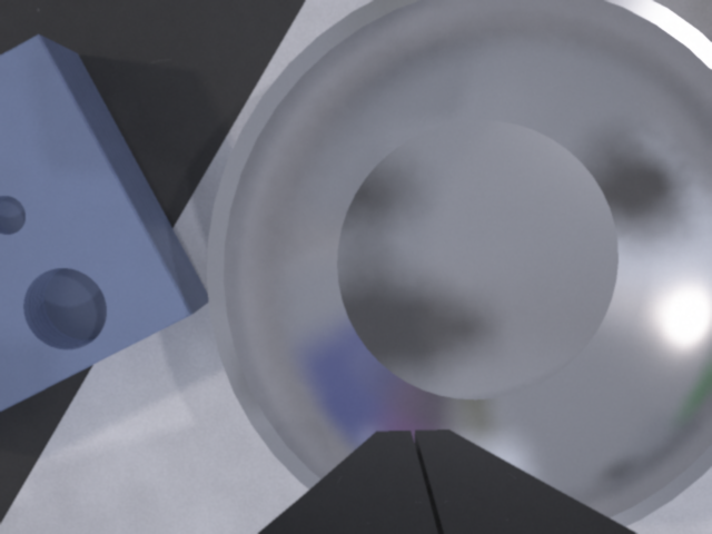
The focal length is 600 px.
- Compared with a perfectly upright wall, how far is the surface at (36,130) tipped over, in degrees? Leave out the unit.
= 90
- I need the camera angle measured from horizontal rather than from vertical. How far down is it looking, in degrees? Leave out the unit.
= 83
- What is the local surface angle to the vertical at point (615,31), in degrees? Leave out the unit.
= 26
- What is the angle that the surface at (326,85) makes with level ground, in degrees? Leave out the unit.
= 58
